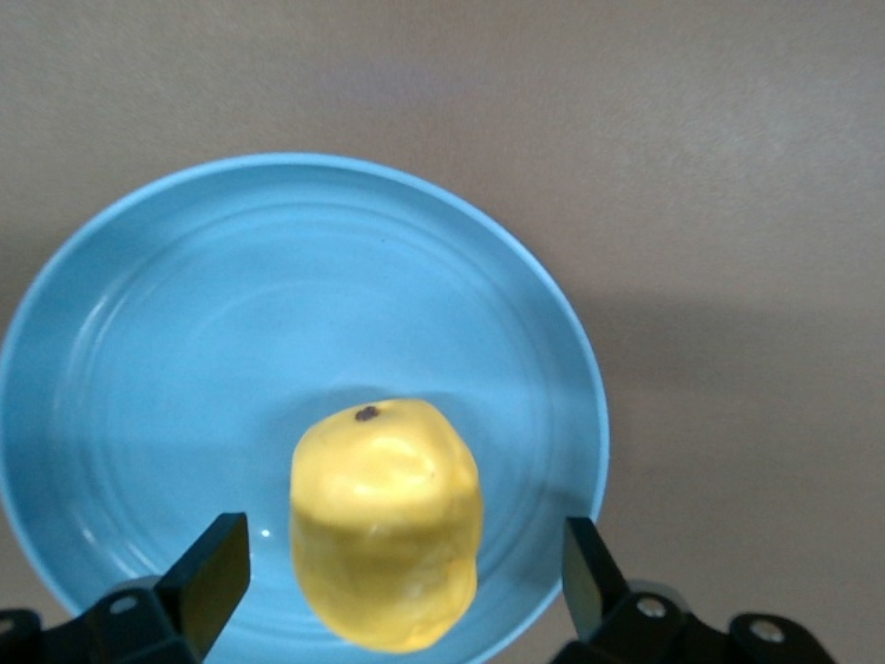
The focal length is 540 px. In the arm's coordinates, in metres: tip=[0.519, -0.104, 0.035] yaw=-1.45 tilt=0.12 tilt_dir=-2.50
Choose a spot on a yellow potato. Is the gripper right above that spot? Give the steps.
Yellow potato: at (389, 523)
Spot straight below the gripper: (410, 529)
Offset right in the picture ≈ -0.005 m
Offset up in the picture ≈ 0.006 m
Picture right, in the arm's axes = (cos(yaw), sin(yaw)) = (cos(-1.45), sin(-1.45)) = (0.121, -0.993)
Picture up, in the arm's axes = (-sin(yaw), cos(yaw)) = (0.993, 0.121)
Move = offset right × picture right + offset up × picture up = -0.005 × (0.121, -0.993) + 0.006 × (0.993, 0.121) = (0.005, 0.006) m
Goal = tip + move = (0.519, -0.104) + (0.005, 0.006) = (0.524, -0.098) m
Length of the move = √(0.005² + 0.006²) = 0.008 m
Lined up (within 0.02 m)? 0.008 < 0.02, so yes
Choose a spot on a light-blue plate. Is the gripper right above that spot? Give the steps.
Light-blue plate: at (168, 318)
Spot straight below the gripper: (410, 529)
Offset right in the picture ≈ -0.080 m
Offset up in the picture ≈ 0.060 m
Picture right, in the arm's axes = (cos(yaw), sin(yaw)) = (cos(-1.45), sin(-1.45)) = (0.121, -0.993)
Picture up, in the arm's axes = (-sin(yaw), cos(yaw)) = (0.993, 0.121)
Move = offset right × picture right + offset up × picture up = -0.080 × (0.121, -0.993) + 0.060 × (0.993, 0.121) = (0.050, 0.087) m
Goal = tip + move = (0.519, -0.104) + (0.050, 0.087) = (0.569, -0.017) m
Length of the move = √(0.050² + 0.087²) = 0.100 m
Lined up (within 0.02 m)? 0.100 ≥ 0.02, so no
